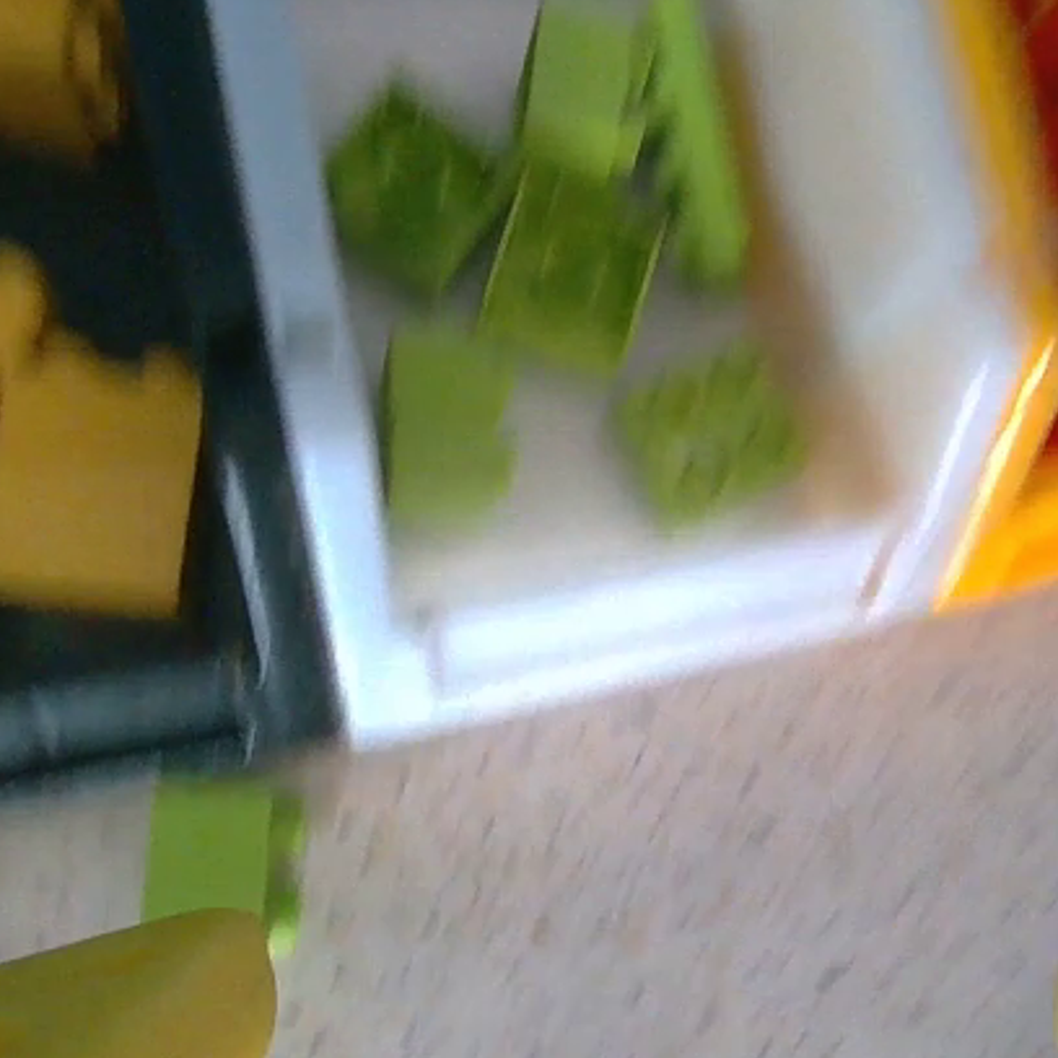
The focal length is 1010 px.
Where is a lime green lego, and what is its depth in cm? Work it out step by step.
Location: (714, 439)
Opposite edges: (684, 373), (740, 504)
Span in pixels = sqrt((740 - 684)^2 + (504 - 373)^2) = 142 px
Physical span: about 3.0 cm
Depth = focal length * physical span / span in pixels = 1010 * 3.0 / 142 = 21.3 cm
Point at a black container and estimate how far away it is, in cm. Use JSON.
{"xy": [16, 698], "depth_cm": 15.2}
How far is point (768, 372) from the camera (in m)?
0.223
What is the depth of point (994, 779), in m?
0.249
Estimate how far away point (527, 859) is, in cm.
21.5
